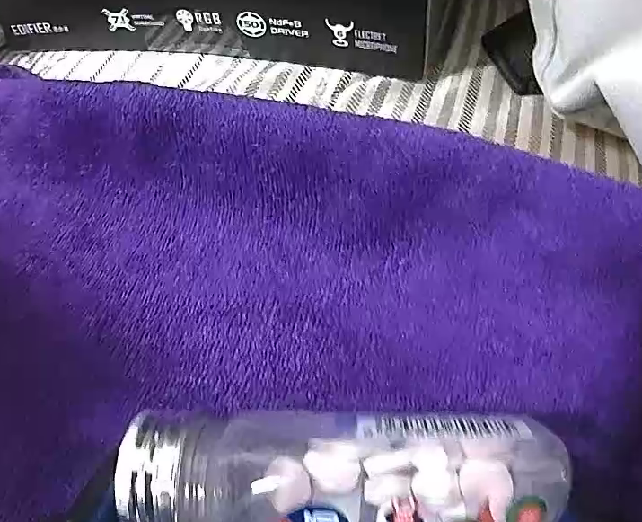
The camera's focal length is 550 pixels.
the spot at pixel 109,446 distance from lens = 12.6 cm.
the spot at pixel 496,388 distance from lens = 12.3 cm.
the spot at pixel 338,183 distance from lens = 13.7 cm.
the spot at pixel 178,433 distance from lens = 9.6 cm.
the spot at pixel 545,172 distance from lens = 11.8 cm.
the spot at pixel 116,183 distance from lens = 16.2 cm.
